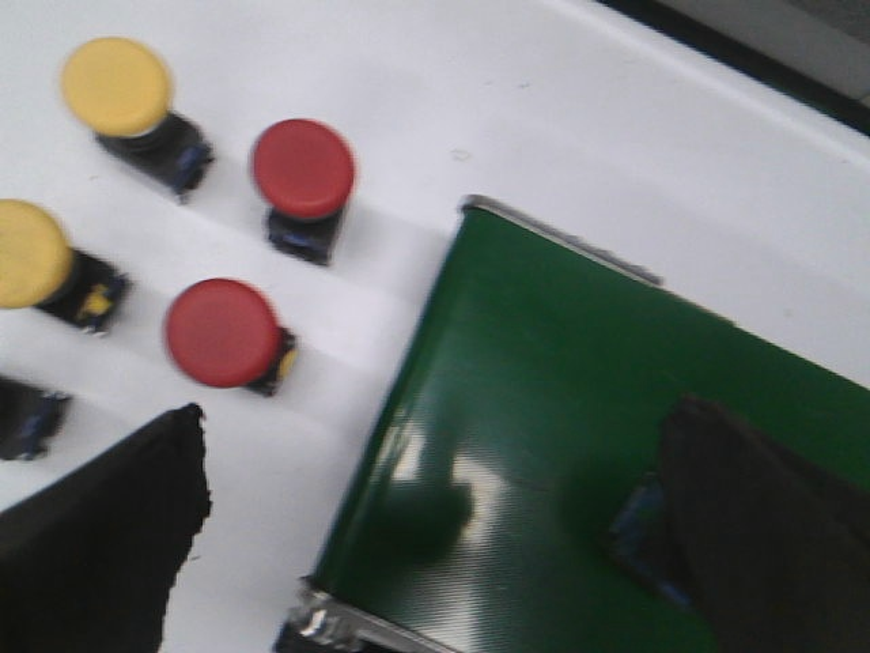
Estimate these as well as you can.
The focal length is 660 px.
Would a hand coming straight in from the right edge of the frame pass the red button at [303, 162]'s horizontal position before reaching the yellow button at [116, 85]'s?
Yes.

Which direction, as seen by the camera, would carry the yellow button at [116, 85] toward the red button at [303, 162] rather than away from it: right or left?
Right.

